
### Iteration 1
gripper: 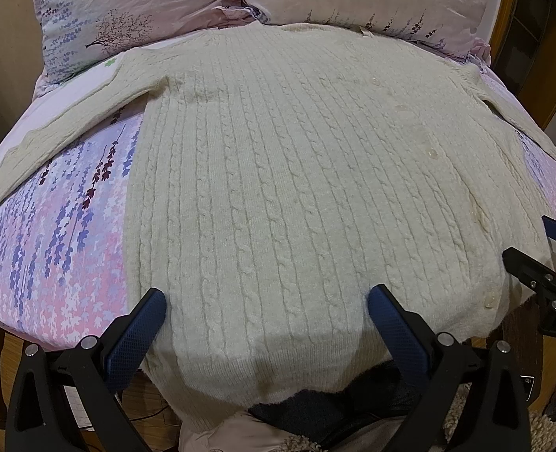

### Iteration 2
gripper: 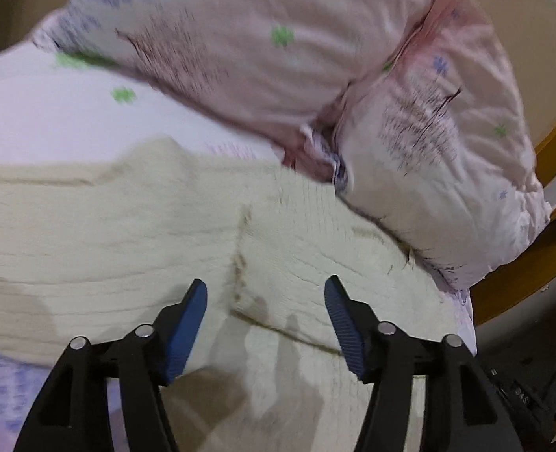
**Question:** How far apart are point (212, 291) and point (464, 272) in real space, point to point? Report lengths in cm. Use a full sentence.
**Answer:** Taking depth into account, point (212, 291) and point (464, 272) are 47.8 cm apart.

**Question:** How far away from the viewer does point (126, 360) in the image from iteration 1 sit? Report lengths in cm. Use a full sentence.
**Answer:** Point (126, 360) in the image from iteration 1 sits 6.4 cm from the camera.

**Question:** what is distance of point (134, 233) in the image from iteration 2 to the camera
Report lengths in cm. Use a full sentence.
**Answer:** Point (134, 233) in the image from iteration 2 is at a depth of 11.6 cm.

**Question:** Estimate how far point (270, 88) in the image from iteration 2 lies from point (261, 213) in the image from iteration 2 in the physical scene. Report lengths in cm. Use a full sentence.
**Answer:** A straight line from point (261, 213) in the image from iteration 2 to point (270, 88) in the image from iteration 2 would be 12.8 cm long.

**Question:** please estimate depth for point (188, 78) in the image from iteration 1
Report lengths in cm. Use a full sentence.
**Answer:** The camera is separated from point (188, 78) in the image from iteration 1 by 19.2 cm.

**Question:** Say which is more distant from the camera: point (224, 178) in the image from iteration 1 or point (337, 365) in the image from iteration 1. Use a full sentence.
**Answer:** Between point (337, 365) in the image from iteration 1 and point (224, 178) in the image from iteration 1, the one that lies farther from the camera is point (224, 178) in the image from iteration 1.

